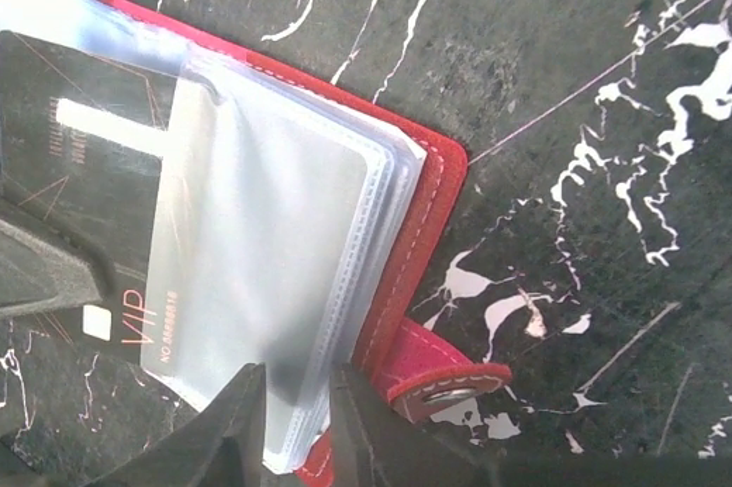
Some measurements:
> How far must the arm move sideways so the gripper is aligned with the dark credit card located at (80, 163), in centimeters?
It comes to 5.6 centimeters to the left.
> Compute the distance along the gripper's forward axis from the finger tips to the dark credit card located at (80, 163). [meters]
Approx. 0.047 meters.
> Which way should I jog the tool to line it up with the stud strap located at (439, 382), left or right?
Confirmed: right.
